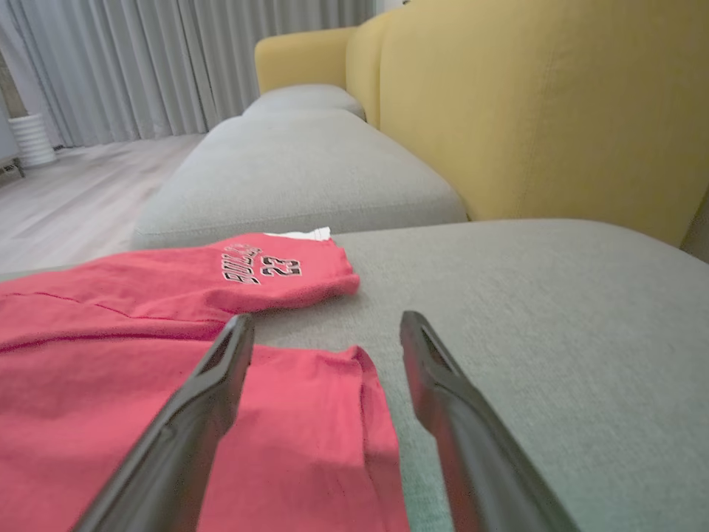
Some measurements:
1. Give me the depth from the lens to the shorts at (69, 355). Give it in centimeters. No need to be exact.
approx. 16 cm
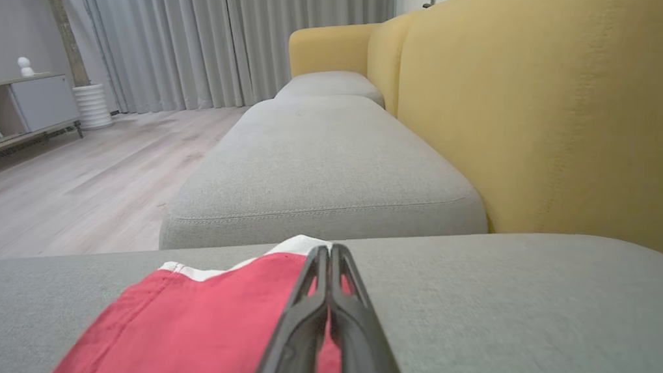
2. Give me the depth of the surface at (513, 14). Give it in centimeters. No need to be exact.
approx. 54 cm
